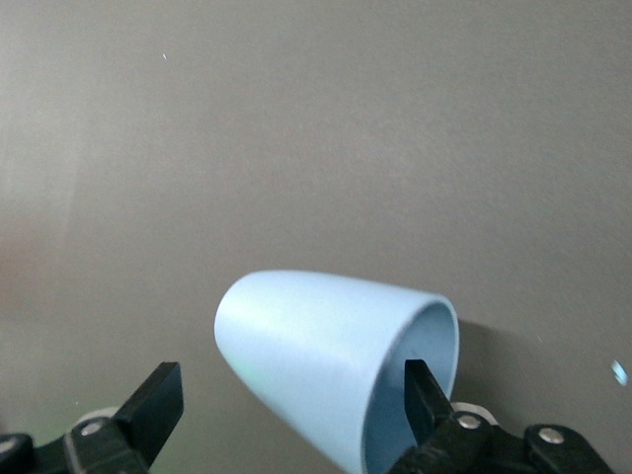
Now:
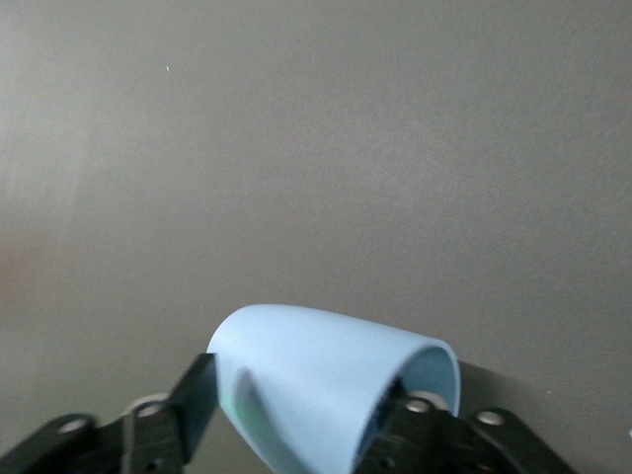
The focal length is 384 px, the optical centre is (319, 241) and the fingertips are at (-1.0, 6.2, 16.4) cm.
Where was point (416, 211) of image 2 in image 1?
[411, 180]
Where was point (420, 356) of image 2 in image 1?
[422, 314]
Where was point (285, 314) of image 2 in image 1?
[291, 277]
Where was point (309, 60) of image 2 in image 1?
[305, 41]
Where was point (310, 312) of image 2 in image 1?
[314, 276]
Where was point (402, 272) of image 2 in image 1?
[400, 237]
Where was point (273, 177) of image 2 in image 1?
[272, 155]
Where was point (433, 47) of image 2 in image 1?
[424, 23]
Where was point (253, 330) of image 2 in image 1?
[260, 292]
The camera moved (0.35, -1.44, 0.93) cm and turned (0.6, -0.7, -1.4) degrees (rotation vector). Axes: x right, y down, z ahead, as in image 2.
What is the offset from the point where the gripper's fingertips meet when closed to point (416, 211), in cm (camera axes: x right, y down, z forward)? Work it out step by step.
Same point in image 1: (411, 180)
Lens distortion: small
Corrected for the turn = (411, 180) rotated by (-0.6, 0.7, 1.4) degrees = (417, 186)
Disparity in y = 186 - 211 = -25 px
Pixels from centre = 186 - 241 = -55 px
Depth = (focal length * move down - pixels from centre * move ahead) / disparity = (384 * (-1.44) - (-55) * 0.93) / (-25) = (-552.96 - (-51.15)) / (-25) = -501.81 / (-25) = 20.1 cm
Right of the camera = (x - centre x) * depth / focal length = (416 - 319) * 20.1 / 384 = 5.1 cm
Down from the camera = (y - centre y) * depth / focal length = (211 - 241) * 20.1 / 384 = -1.6 cm
Offset = (right, down, depth) - fingertips = (5.1, -1.6, 20.1) - (-1.0, 6.2, 16.4) = (6.1, -7.8, 3.7) cm
If I closed now, would that point be between the fingertips? no
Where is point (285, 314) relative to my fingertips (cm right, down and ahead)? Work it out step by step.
Same point in image 1: (291, 277)
Lens distortion: small
Corrected for the turn = (291, 277) rotated by (-0.6, 0.7, 1.4) degrees = (295, 280)
Disparity in y = 280 - 314 = -34 px
Pixels from centre = 280 - 241 = 39 px
Depth = (focal length * move down - pixels from centre * move ahead) / disparity = (384 * (-1.44) - 39 * 0.93) / (-34) = (-552.96 - 36.27) / (-34) = -589.23 / (-34) = 17.3 cm
Right of the camera = (x - centre x) * depth / focal length = (285 - 319) * 17.3 / 384 = -1.5 cm
Down from the camera = (y - centre y) * depth / focal length = (314 - 241) * 17.3 / 384 = 3.3 cm
Offset = (right, down, depth) - fingertips = (-1.5, 3.3, 17.3) - (-1.0, 6.2, 16.4) = (-0.5, -2.9, 0.9) cm
If I closed now, would that point be between the fingertips? no
